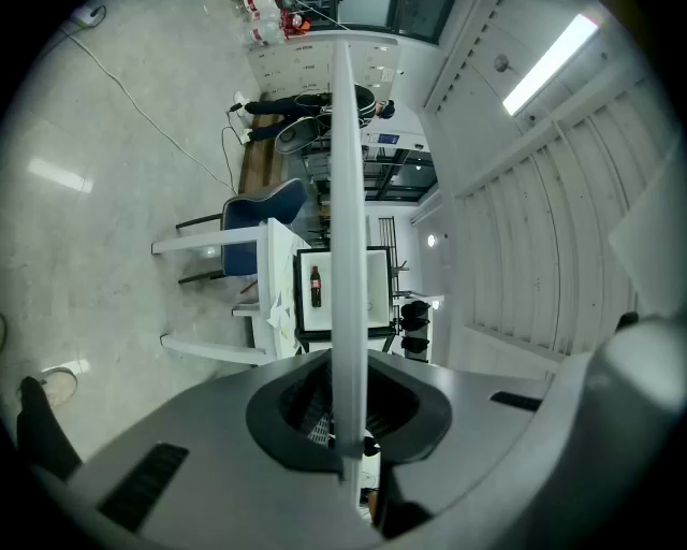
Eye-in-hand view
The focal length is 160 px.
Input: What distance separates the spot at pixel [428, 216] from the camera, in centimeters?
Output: 521.8
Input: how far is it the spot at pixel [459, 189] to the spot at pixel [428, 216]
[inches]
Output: 149.1
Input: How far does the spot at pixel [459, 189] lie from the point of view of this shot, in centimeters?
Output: 181.8
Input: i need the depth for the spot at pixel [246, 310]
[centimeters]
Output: 136.0
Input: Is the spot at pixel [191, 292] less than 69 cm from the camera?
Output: No.
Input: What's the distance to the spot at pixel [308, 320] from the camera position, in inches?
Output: 32.6
